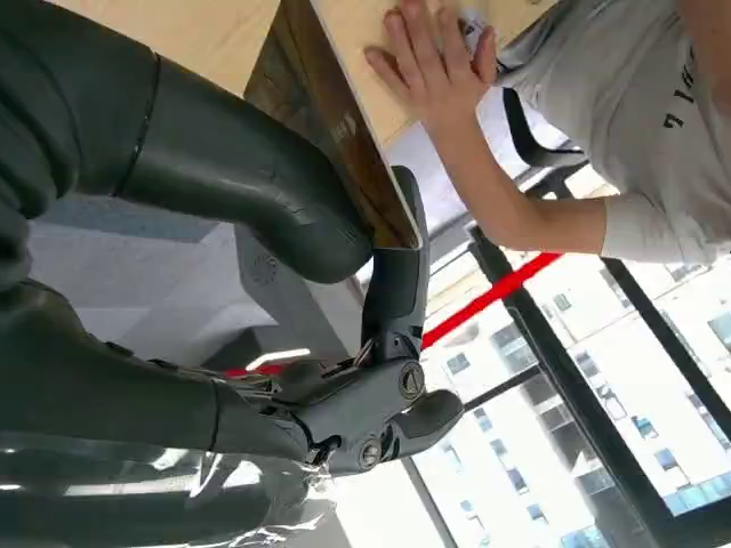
Q: I want the one farther from the camera, the spot at [712, 206] or the spot at [165, 275].
A. the spot at [712, 206]
B. the spot at [165, 275]
A: B
Q: Determine whether the spot at [610, 126] is positioned farther from the camera than the spot at [657, 478].
A. No
B. Yes
A: A
Q: Depth to the spot at [135, 312], please.
A. 2.4 m
B. 4.3 m
C. 1.4 m
A: A
Q: At what distance from the camera does the spot at [260, 345] appear?
A. 5.8 m
B. 1.9 m
C. 3.3 m
A: C
Q: what is distance of the spot at [465, 432] to the camera
A. 3.8 m
B. 1.0 m
C. 2.0 m
A: A
Q: The spot at [165, 275] is how far from the spot at [135, 312]?
A. 0.5 m
B. 0.3 m
A: B
Q: For the log: distance between the spot at [712, 206] and the spot at [610, 126]?
A. 0.1 m
B. 0.2 m
A: B
